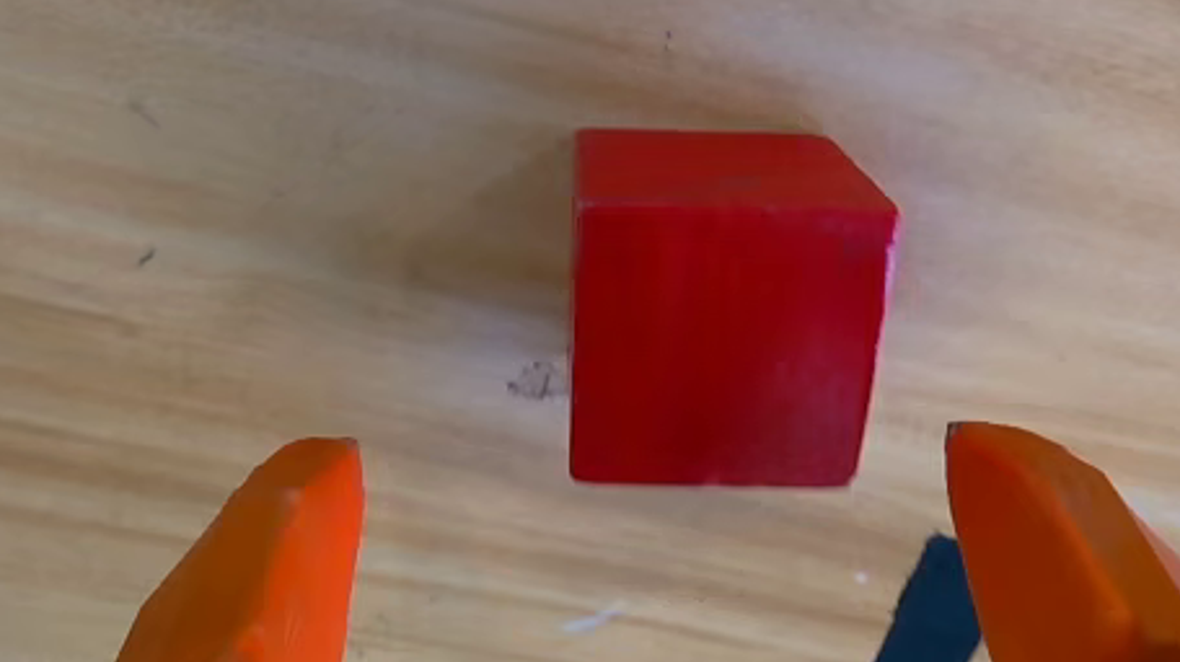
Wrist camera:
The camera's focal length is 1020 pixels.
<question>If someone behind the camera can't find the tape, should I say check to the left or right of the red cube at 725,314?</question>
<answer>right</answer>
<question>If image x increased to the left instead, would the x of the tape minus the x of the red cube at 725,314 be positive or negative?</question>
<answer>negative</answer>
